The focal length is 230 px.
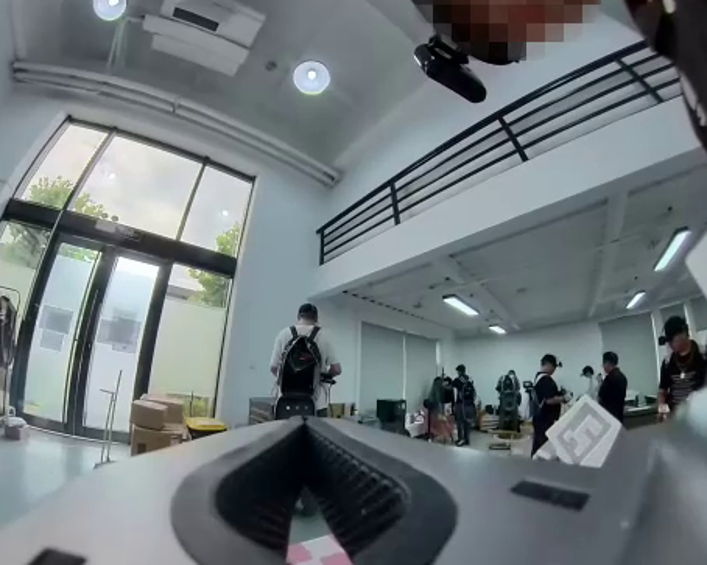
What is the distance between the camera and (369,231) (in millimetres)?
3264

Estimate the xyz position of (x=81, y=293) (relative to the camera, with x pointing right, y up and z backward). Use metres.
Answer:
(-3.116, -0.057, -1.602)

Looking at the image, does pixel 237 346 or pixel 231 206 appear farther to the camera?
pixel 231 206

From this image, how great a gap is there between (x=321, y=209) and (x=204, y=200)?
83.46 inches

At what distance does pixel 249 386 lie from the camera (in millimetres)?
2610

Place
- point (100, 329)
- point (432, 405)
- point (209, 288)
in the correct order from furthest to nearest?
point (432, 405) → point (209, 288) → point (100, 329)

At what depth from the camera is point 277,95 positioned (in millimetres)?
3470

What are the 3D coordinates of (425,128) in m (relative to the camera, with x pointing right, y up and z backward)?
(1.057, 2.091, -2.977)

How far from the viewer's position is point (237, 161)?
3.424 m

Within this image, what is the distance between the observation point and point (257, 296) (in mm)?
3034

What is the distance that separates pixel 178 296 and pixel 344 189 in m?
3.216

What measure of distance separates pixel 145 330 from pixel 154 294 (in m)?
0.478

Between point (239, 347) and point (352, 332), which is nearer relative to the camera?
point (239, 347)

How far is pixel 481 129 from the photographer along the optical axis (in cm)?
233.7

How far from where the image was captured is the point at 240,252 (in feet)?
10.074

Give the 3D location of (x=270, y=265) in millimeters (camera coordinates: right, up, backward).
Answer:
(-1217, 268, -3305)

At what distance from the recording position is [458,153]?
2474 mm

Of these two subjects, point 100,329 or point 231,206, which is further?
point 231,206

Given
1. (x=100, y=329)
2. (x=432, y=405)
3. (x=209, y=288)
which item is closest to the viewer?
(x=100, y=329)

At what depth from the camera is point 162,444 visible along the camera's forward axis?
4.385 feet

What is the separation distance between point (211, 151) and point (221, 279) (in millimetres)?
2211

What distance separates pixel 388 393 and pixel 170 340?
13.274 feet

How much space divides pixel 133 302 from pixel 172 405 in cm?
139.5
